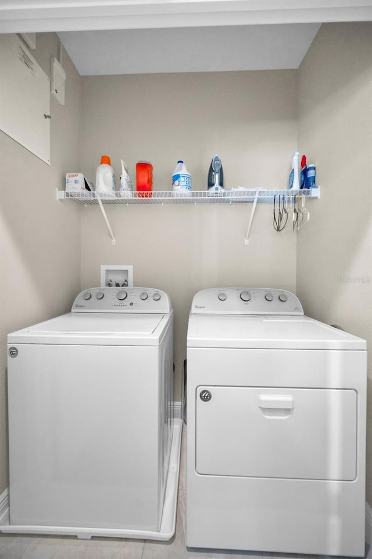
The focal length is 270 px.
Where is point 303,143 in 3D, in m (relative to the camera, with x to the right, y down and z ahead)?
(0.83, -0.96, 1.92)

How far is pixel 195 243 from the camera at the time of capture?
2072 millimetres

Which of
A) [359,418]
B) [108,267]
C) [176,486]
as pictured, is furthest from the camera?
[108,267]

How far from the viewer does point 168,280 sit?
210 centimetres

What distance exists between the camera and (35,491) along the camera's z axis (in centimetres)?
120

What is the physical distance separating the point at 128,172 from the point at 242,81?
108 centimetres

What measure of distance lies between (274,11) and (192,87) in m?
1.16

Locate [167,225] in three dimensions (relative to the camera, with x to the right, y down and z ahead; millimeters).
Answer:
(-140, -414, 2076)

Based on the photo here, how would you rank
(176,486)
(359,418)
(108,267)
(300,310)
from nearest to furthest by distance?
(359,418)
(176,486)
(300,310)
(108,267)

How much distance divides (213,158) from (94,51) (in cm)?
109

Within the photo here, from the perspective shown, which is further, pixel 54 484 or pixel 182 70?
pixel 182 70

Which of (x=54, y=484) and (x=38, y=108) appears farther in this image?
(x=38, y=108)

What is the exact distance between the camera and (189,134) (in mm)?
2047

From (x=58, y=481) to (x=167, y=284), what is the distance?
131cm

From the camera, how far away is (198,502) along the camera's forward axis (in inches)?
44.3

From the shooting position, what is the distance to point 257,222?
205cm

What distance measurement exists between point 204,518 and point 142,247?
1.63 meters

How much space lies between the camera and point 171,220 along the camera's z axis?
207 cm

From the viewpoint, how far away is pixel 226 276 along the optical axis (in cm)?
207

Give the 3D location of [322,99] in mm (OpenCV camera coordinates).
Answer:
(810, -1069, 1613)

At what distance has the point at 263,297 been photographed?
1831mm

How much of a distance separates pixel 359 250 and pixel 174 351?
1404 millimetres
